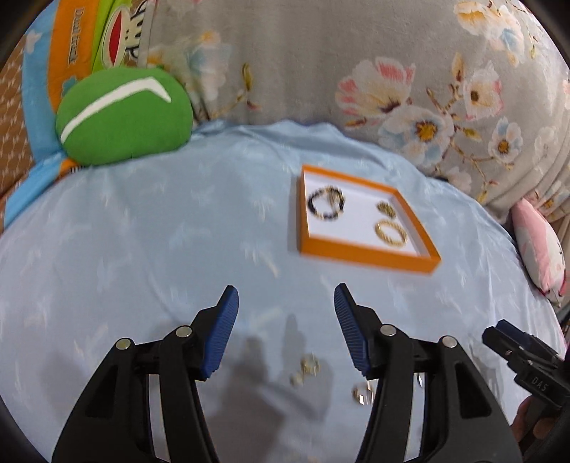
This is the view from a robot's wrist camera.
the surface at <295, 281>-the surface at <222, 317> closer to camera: surface at <222, 317>
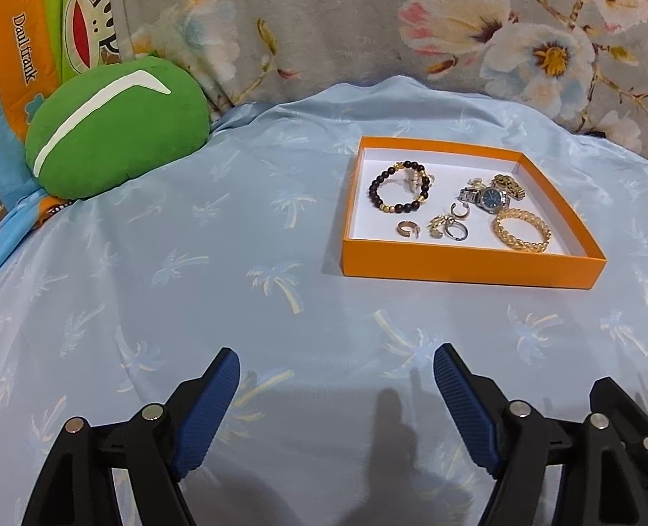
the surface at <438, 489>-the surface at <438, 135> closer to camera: surface at <438, 489>
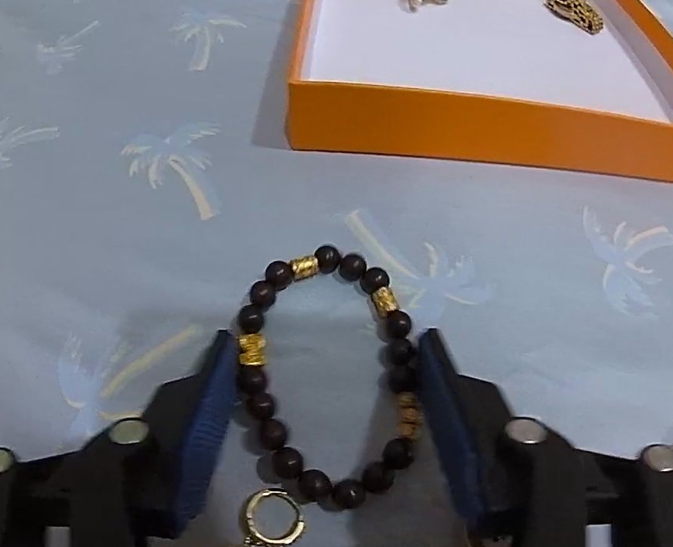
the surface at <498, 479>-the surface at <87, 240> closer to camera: surface at <498, 479>
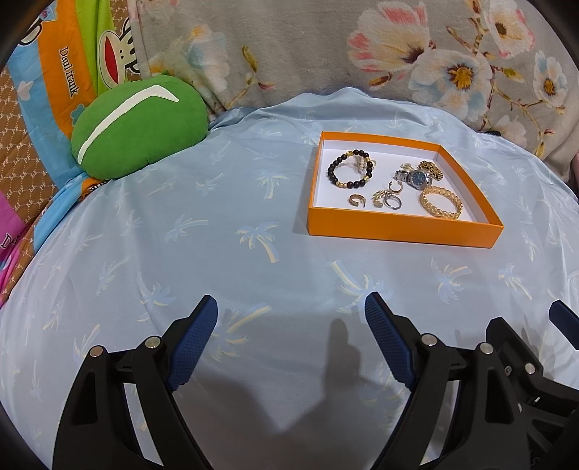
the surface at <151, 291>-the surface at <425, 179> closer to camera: surface at <151, 291>
